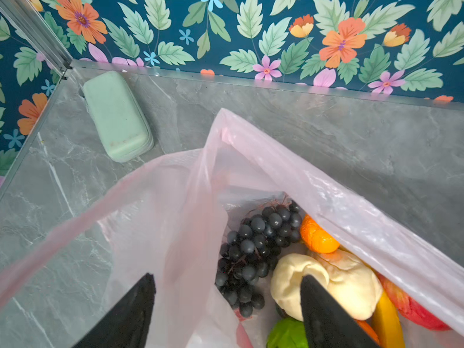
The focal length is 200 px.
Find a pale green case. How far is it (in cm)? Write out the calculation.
Position in the image: (114, 108)
Endpoints: (96, 126), (138, 106)
Size in the image = sqrt((138 - 96)^2 + (126 - 106)^2) = 47 px
Real size: about 7.6 cm
Distance = focal length * real size / size in the image = 200 * 7.6 / 47 = 32.3 cm
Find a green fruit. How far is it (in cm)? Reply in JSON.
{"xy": [287, 336], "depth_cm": 21.1}
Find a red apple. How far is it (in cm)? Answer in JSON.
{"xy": [410, 308], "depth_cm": 21.9}
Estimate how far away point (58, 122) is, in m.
0.383
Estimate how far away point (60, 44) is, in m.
0.438
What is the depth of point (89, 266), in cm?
29.2
